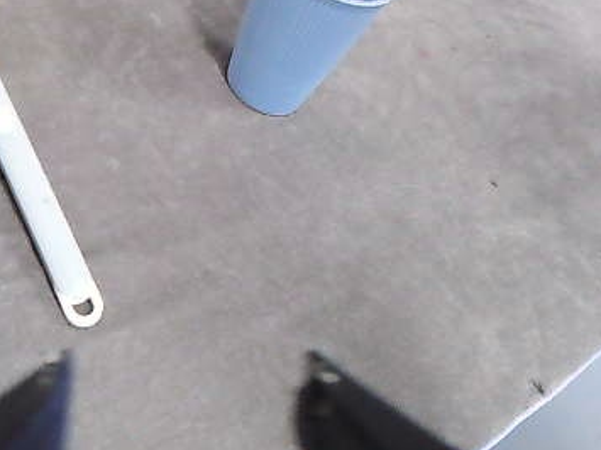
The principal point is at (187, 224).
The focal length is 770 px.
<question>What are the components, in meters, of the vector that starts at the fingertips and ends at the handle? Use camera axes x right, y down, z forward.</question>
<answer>-0.067, -0.021, 0.249</answer>
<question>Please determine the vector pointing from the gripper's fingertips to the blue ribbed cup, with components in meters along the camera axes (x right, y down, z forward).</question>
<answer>0.058, -0.143, 0.325</answer>
